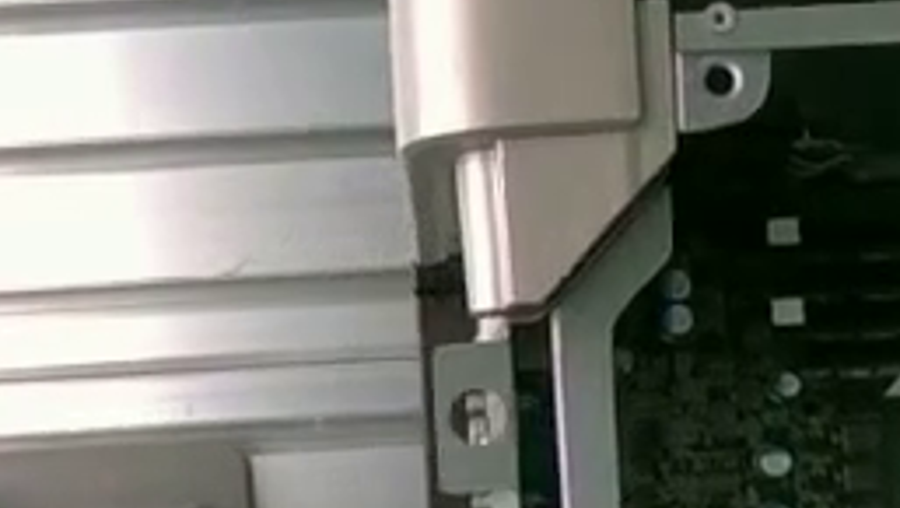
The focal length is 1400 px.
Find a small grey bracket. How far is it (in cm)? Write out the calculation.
Location: (471, 376)
Endpoints: (474, 345), (474, 492)
Apparent size = 492 − 345 = 147 px
True size ≈ 2.4 cm
Depth = focal length × true size ÷ apparent size = 1400 × 2.4 ÷ 147 = 22.9 cm
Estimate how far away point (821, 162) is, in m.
0.342
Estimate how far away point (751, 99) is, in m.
0.215
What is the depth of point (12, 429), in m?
0.377
